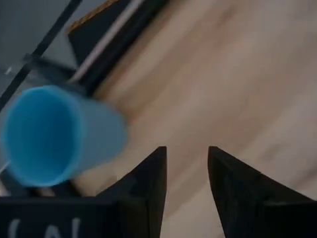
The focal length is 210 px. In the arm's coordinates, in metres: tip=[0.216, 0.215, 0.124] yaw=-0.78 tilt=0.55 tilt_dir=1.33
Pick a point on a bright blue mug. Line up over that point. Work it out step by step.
Bright blue mug: pixel (51, 135)
Where the gripper would land: (215, 152)
Offset right in the image ≈ -0.151 m
Offset up in the image ≈ 0.017 m
Image right, in the arm's axes = (cos(yaw), sin(yaw)) = (cos(-0.78), sin(-0.78)) = (0.711, -0.703)
Image up, in the arm's axes = (-sin(yaw), cos(yaw)) = (0.703, 0.711)
Move = offset right × image right + offset up × image up = -0.151 × (0.711, -0.703) + 0.017 × (0.703, 0.711) = (-0.095, 0.118) m
New position = tip + move = (0.216, 0.215) + (-0.095, 0.118) = (0.121, 0.333) m
Length of the move = √((-0.095)² + 0.118²) = 0.151 m
Lined up already (within 0.02 m)? 0.151 ≥ 0.02, so no
